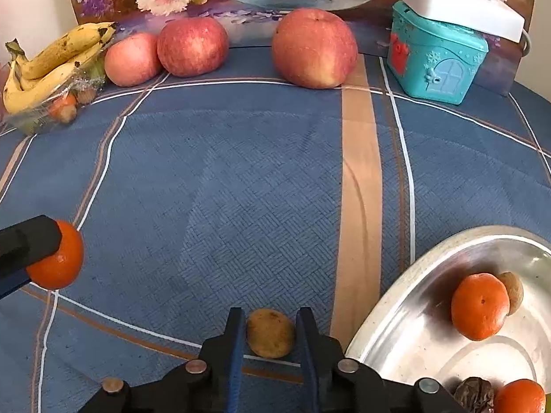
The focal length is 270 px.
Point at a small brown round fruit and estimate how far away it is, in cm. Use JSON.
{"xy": [269, 330], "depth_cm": 12.1}
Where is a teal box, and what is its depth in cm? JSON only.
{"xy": [434, 60], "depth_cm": 15.3}
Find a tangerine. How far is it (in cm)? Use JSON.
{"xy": [54, 272], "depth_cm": 9.7}
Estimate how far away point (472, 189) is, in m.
0.148
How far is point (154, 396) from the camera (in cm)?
6.7
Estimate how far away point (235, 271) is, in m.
0.149
